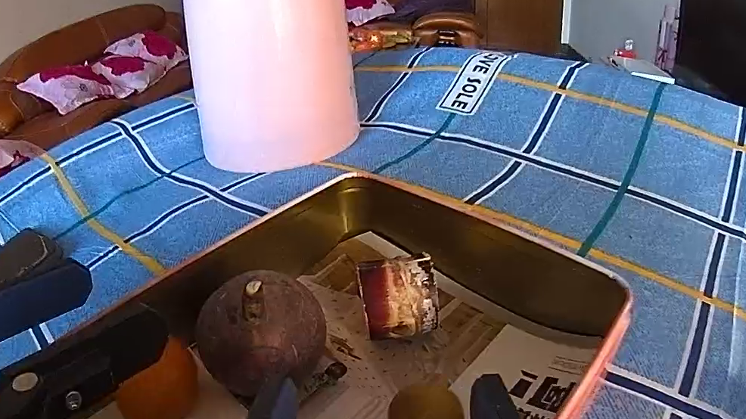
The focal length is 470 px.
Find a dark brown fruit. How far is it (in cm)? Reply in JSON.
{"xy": [262, 330], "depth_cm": 15.2}
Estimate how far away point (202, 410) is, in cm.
17.2
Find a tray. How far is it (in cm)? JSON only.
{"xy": [561, 292], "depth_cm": 17.9}
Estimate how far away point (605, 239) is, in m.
0.252
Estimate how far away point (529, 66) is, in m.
0.365
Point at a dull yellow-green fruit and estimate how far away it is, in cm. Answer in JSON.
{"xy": [422, 414], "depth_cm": 14.8}
